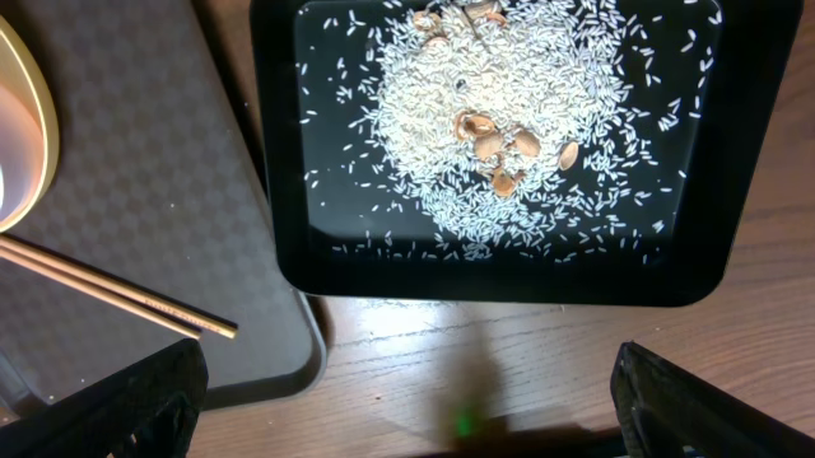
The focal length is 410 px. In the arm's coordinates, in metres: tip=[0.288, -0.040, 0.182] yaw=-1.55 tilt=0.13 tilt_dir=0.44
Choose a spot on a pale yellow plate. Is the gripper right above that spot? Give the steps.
Pale yellow plate: at (21, 75)
Where the gripper would land: (420, 192)
Gap right in the picture ≈ -0.260 m
Gap up in the picture ≈ 0.072 m
Picture right, in the arm's axes = (cos(yaw), sin(yaw)) = (cos(-1.55), sin(-1.55)) = (0.021, -1.000)
Picture up, in the arm's axes = (-sin(yaw), cos(yaw)) = (1.000, 0.021)
Move = gap right · picture right + gap up · picture up = -0.260 · (0.021, -1.000) + 0.072 · (1.000, 0.021) = (0.067, 0.262) m
Target = tip + move = (0.288, -0.040) + (0.067, 0.262) = (0.355, 0.222) m
Distance to move = √(0.067² + 0.262²) = 0.270 m
Lined up (within 0.02 m)? 0.270 ≥ 0.02, so no
